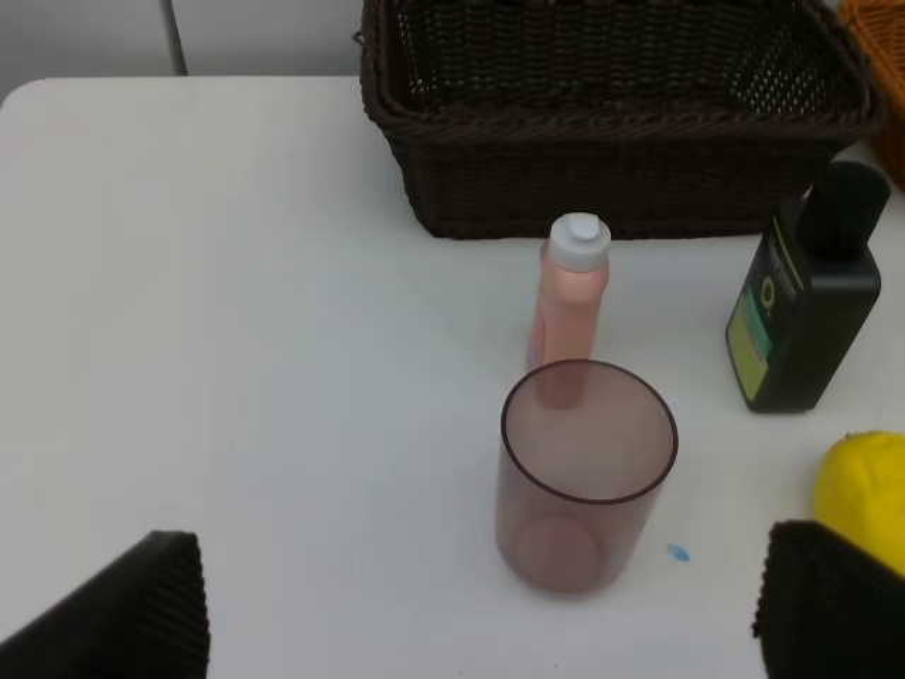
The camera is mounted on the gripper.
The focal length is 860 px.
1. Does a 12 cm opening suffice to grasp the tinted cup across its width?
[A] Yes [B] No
A
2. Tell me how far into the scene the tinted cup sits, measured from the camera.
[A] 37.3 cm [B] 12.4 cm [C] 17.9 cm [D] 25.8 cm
A
